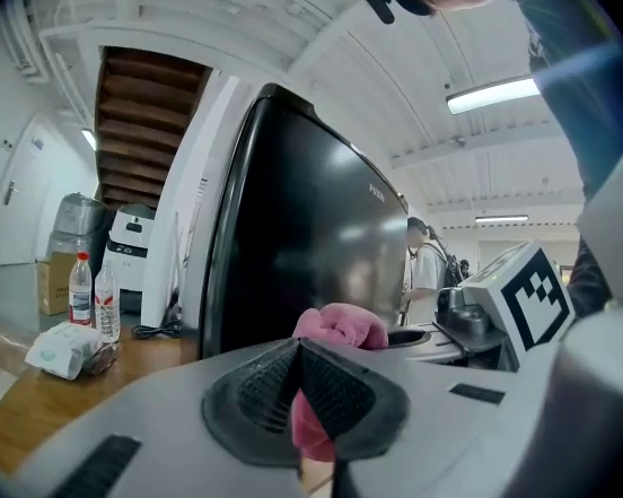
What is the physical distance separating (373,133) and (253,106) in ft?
8.239

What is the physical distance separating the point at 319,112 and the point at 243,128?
1.937m

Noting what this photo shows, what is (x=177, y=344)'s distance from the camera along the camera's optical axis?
39.9 cm

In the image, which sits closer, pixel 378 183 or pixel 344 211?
pixel 344 211

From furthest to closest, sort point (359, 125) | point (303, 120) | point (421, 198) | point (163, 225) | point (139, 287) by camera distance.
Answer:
point (421, 198), point (359, 125), point (139, 287), point (163, 225), point (303, 120)

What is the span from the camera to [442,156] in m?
1.826

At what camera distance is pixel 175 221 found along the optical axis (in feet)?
3.517

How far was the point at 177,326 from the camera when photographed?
1.446 ft

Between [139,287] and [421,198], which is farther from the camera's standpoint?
[421,198]

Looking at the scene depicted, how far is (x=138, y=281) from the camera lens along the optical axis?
116.1 centimetres

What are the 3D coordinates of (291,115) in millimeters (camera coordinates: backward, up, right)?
(-162, 148, -19)

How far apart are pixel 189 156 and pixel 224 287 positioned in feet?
4.364

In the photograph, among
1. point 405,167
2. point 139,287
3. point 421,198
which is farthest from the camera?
point 421,198

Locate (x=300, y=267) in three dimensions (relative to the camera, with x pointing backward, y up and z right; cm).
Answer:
(-16.8, -1.8, -1.0)

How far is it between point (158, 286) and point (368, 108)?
2645 millimetres

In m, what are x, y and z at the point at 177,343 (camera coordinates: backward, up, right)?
(-0.403, -0.301, -0.419)

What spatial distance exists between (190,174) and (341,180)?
1.567 metres

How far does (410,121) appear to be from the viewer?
1.677 metres

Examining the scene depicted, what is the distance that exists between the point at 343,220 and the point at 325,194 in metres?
0.041

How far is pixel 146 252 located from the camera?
1216mm

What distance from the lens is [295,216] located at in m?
0.163

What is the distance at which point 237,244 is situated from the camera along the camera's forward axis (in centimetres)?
12.9

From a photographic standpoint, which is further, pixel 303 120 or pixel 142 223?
pixel 142 223
